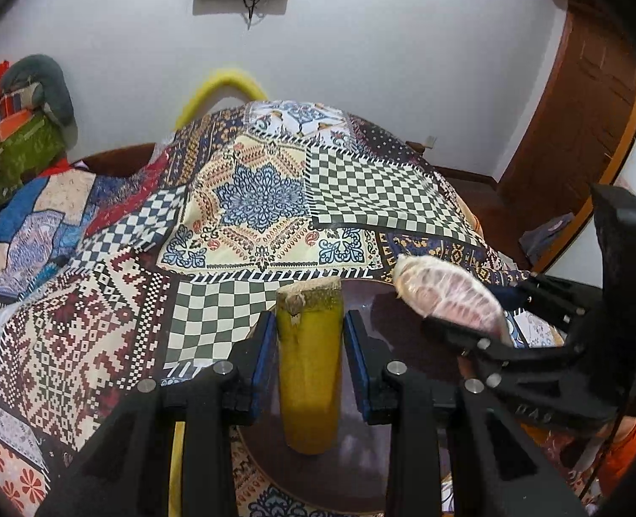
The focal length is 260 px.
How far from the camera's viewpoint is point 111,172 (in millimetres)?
554

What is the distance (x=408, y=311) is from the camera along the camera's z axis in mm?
218

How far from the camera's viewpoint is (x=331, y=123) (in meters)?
0.445

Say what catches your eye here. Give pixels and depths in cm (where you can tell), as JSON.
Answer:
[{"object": "orange", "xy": [624, 445]}, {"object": "dark purple plate", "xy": [374, 305], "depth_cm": 21.9}, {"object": "pomelo wedge", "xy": [446, 293], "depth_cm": 15.8}, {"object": "wooden door", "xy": [565, 128]}, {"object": "patchwork cloth", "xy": [260, 191], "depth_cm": 33.9}]

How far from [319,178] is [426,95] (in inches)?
52.20

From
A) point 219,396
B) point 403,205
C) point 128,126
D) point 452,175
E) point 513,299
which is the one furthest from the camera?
point 452,175

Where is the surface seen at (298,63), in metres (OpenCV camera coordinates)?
(-0.084, -0.910, 0.966)

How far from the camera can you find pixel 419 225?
31.9 centimetres

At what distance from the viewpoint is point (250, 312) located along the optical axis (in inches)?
8.65

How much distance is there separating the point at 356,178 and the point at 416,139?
4.494ft

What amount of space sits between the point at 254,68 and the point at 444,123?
119.5 centimetres

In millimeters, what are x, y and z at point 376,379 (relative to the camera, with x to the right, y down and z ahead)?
(19, 38, 75)

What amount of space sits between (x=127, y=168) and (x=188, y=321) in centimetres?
64.2

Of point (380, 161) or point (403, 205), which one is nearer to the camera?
point (403, 205)

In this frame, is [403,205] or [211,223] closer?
[211,223]

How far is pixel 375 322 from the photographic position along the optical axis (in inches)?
8.25

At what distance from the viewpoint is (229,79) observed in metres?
0.944

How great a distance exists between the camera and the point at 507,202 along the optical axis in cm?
168.2
